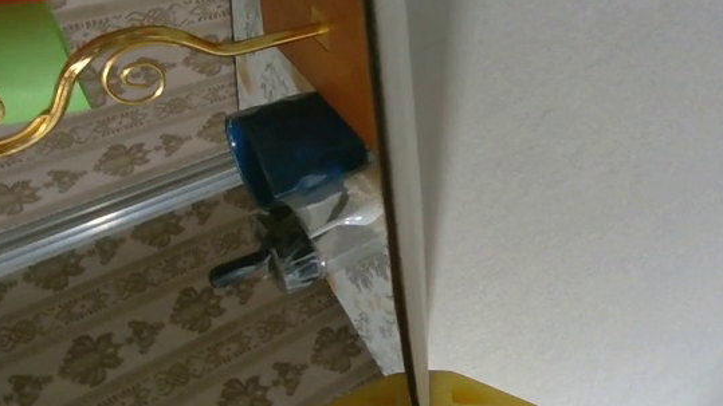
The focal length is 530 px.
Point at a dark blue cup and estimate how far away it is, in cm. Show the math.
Pixel: (293, 145)
Edges: (278, 101), (313, 187)
Size in the image = sqrt((313 - 278)^2 + (187 - 101)^2) = 93 px
Real size ≈ 7.3 cm
Distance from the camera = focal length * real size / size in the image = 530 * 7.3 / 93 = 41.6 cm
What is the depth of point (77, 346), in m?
0.65
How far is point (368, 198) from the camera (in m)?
0.39
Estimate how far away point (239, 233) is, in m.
0.78
